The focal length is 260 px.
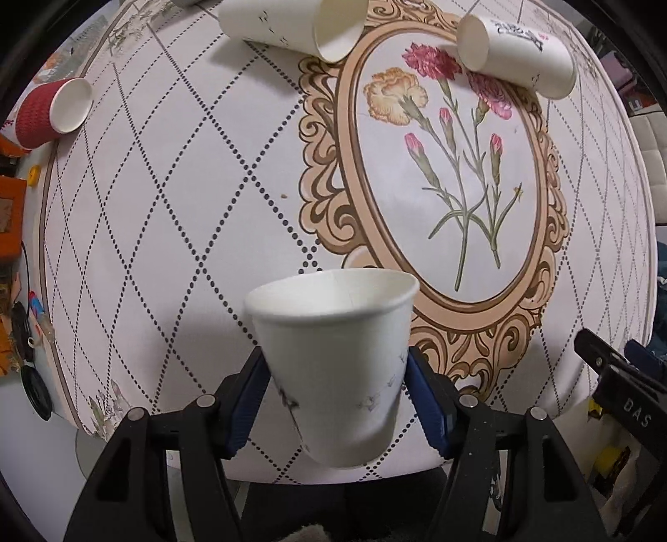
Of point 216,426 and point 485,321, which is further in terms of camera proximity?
point 485,321

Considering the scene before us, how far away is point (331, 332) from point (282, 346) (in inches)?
0.76

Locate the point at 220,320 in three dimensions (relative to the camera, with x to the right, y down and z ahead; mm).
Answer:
(-72, 23, 148)

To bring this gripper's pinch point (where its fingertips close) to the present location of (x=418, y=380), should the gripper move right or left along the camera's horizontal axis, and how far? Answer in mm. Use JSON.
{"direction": "right", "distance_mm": 32}

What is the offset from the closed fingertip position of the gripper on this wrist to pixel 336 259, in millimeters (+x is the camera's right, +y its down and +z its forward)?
(1, -49, 16)

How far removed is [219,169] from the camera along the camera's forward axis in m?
0.14

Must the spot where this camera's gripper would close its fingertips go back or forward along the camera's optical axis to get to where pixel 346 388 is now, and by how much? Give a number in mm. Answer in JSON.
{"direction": "back", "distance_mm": 45}

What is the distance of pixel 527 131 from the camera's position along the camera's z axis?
13.9cm

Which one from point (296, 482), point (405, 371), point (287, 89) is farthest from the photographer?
point (296, 482)

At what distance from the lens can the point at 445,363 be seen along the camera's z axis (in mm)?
154

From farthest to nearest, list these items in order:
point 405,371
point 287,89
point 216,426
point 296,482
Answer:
point 296,482 > point 287,89 > point 405,371 > point 216,426

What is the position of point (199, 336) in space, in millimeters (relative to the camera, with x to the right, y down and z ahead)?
(-89, 35, 148)

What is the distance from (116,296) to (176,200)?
0.298 ft

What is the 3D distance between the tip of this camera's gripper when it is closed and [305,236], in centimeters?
6.5

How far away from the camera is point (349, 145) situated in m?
0.14

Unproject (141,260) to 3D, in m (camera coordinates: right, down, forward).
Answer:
(-0.137, -0.016, 0.143)

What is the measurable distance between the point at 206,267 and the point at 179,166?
0.245ft

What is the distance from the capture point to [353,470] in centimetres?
16.0

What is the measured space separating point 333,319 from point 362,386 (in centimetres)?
2.9

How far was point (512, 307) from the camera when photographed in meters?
0.15

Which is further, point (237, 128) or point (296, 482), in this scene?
point (296, 482)

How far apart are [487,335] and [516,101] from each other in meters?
0.20

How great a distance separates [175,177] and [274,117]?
7.8 cm

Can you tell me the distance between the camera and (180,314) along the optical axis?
0.481ft

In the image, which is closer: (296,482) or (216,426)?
(216,426)

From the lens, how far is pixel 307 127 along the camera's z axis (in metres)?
0.14

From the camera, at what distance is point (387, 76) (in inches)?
5.29
